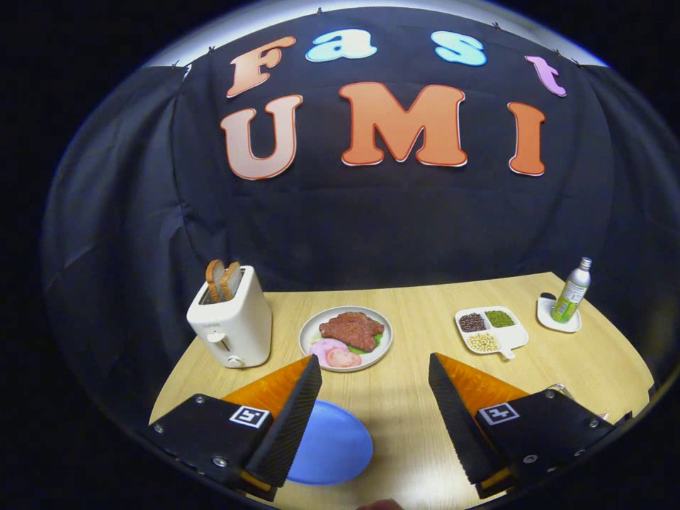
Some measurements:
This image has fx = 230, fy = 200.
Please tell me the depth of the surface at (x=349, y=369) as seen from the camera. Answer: ~35.5 cm
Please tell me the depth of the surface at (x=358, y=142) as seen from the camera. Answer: ~56.0 cm
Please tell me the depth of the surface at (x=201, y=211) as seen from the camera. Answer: ~74.8 cm
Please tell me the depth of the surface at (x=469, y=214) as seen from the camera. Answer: ~60.6 cm
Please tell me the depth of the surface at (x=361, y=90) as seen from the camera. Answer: ~47.8 cm
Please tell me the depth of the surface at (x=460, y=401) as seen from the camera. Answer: ~7.3 cm
